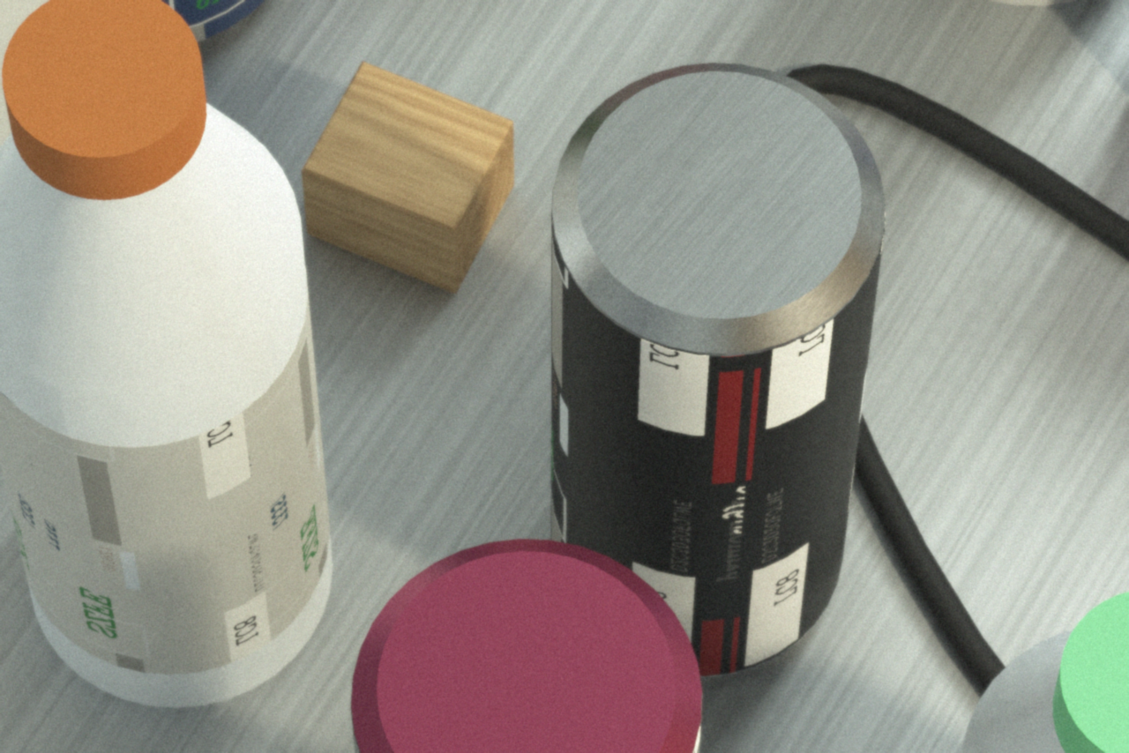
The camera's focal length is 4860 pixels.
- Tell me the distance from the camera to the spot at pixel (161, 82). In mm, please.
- 727 mm.
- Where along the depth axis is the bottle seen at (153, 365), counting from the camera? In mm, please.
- 760 mm.
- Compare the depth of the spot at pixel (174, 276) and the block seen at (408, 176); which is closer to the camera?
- The spot at pixel (174, 276).
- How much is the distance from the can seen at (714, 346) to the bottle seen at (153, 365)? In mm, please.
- 88 mm.
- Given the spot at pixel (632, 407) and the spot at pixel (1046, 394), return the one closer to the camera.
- The spot at pixel (632, 407).
